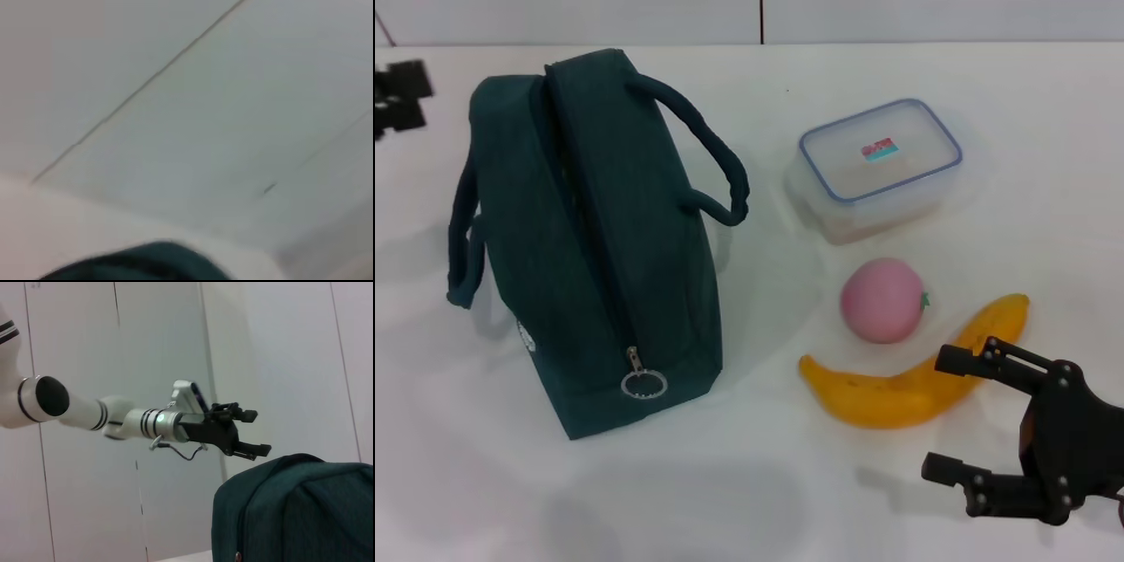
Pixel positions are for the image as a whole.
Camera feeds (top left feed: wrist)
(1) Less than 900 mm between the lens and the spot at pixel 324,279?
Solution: no
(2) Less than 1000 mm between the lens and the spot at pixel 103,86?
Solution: yes
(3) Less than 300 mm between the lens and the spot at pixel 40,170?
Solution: no
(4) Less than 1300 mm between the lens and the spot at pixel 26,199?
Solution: yes
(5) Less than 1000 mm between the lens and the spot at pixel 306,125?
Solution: yes
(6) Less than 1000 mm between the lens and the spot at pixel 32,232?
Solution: yes
